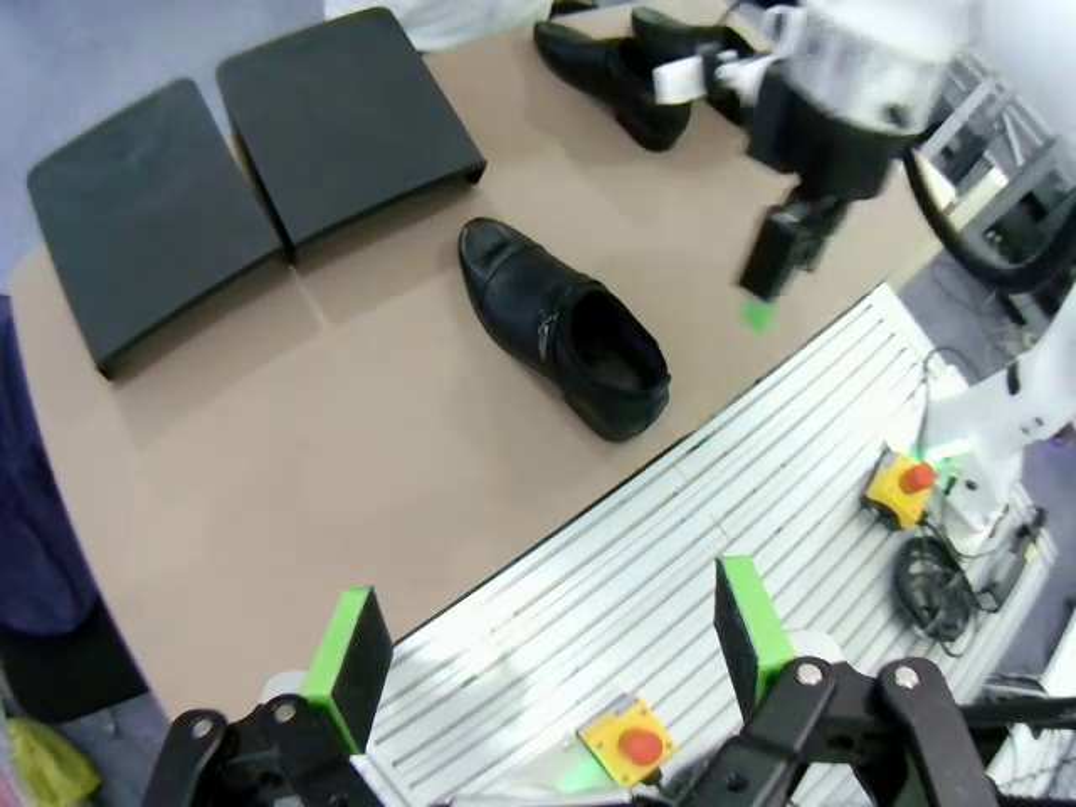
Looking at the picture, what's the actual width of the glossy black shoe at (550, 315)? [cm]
9.9

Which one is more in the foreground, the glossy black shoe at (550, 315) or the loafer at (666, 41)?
glossy black shoe

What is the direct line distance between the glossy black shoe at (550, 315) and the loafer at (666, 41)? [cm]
53.2

